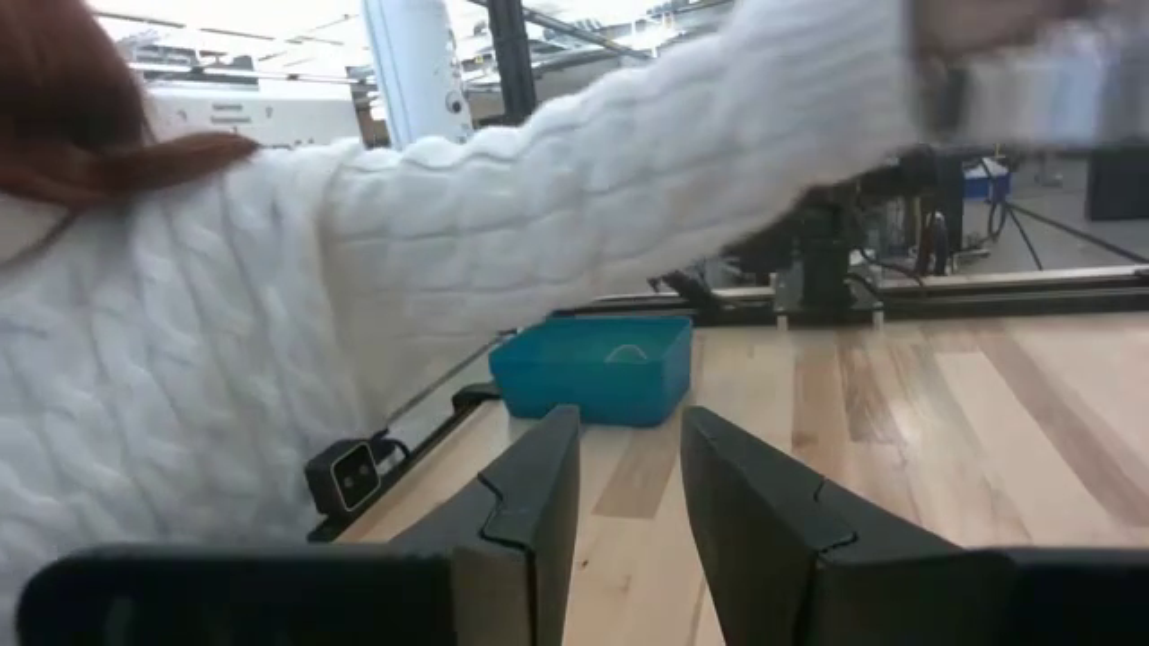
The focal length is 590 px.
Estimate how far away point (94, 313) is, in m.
0.310
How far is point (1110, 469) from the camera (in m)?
0.380
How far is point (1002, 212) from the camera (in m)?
3.750
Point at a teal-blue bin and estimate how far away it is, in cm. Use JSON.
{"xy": [600, 365], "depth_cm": 51.9}
